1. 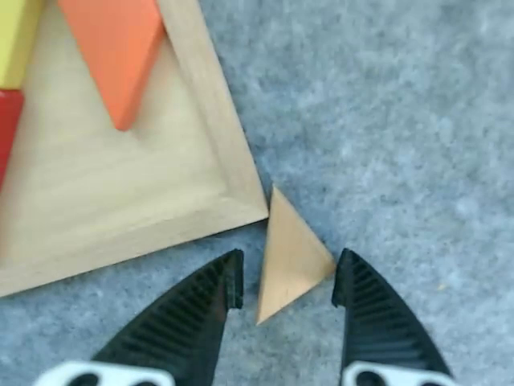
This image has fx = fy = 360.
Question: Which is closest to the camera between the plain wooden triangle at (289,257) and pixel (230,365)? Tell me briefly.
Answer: The plain wooden triangle at (289,257), I think.

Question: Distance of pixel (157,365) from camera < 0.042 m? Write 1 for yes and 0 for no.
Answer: 0

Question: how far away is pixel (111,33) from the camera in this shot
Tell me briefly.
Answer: 0.10 m, roughly.

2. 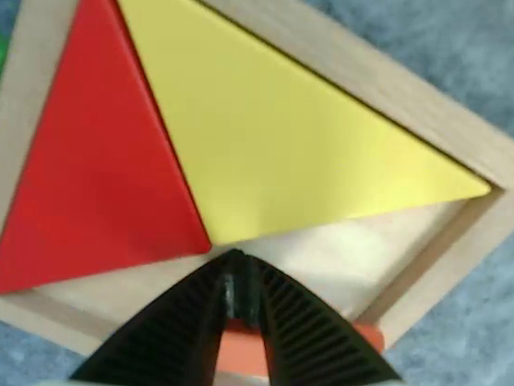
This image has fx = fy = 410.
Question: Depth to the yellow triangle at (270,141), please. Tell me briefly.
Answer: 0.09 m.

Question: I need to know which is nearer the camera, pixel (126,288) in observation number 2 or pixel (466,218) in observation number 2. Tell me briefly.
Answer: That would be pixel (466,218) in observation number 2.

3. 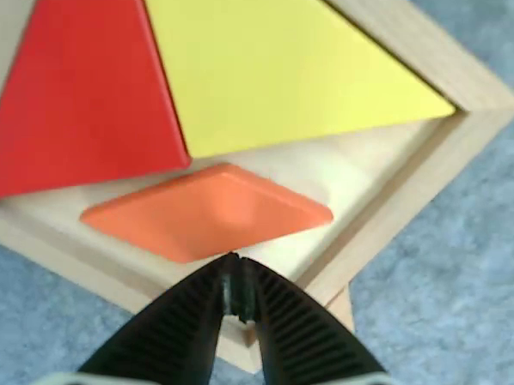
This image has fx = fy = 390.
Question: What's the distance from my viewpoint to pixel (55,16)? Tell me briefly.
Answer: Approximately 0.09 m.

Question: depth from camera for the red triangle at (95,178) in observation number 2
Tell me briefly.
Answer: Roughly 0.10 m.

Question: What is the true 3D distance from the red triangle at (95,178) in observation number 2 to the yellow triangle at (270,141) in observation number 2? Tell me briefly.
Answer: I'd say 0.04 m.

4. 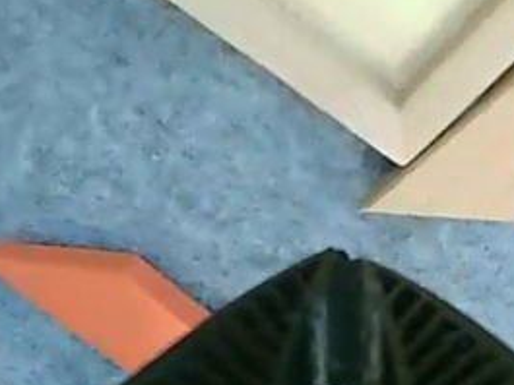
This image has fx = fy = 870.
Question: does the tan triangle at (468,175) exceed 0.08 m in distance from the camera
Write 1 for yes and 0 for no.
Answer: 1

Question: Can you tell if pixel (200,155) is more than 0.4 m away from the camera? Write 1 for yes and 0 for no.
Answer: 0

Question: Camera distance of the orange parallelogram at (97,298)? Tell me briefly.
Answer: Its depth is about 0.22 m.

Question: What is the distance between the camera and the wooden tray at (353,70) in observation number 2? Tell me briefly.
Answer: 0.08 m.

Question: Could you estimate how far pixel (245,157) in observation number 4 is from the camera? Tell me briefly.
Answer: Looks like 0.19 m.

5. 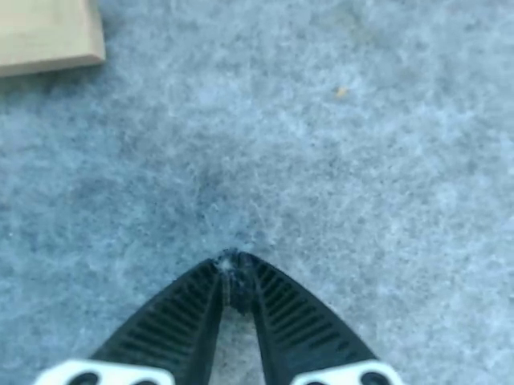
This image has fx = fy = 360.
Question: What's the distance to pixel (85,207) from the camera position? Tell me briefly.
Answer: About 0.12 m from the camera.

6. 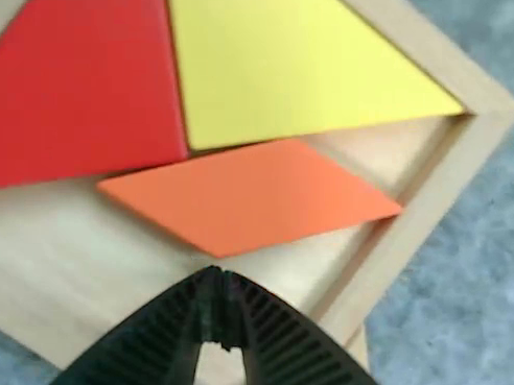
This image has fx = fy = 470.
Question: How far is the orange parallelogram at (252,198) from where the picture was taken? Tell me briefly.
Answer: I'd estimate 0.11 m.

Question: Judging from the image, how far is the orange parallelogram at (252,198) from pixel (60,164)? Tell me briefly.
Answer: Best guess: 0.04 m.

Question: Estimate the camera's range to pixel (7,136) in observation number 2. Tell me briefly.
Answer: Close to 0.10 m.

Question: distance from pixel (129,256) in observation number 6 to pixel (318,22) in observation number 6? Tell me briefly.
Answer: Around 0.07 m, point to point.

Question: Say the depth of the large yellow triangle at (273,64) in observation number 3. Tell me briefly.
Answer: It's 0.09 m away.

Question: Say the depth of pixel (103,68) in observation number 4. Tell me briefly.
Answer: Its depth is about 0.19 m.

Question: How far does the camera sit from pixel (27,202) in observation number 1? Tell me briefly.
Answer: About 0.13 m from the camera.

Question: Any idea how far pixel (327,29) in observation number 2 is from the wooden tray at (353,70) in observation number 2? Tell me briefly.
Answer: The distance is about 0.01 m.

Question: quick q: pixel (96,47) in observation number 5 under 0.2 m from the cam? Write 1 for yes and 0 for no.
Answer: 1

